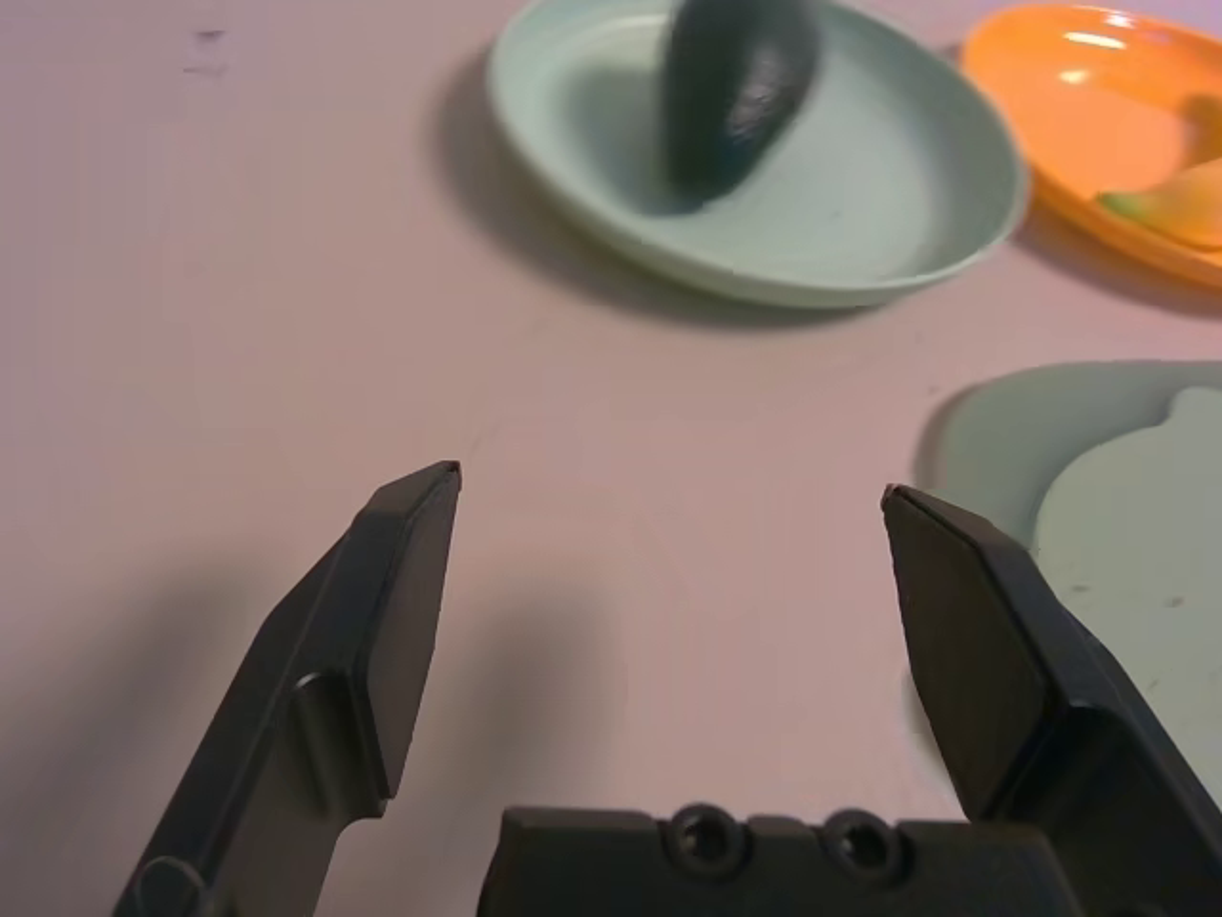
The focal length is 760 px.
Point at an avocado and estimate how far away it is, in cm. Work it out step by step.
Location: (743, 92)
Opposite edges: (661, 101), (804, 101)
Size in pixels = 804 - 661 = 143 px
Physical size: about 5.0 cm
Depth = focal length * physical size / size in pixels = 760 * 5.0 / 143 = 26.6 cm
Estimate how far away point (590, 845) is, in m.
0.060
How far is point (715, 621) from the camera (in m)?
0.191
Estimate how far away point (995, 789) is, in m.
0.088
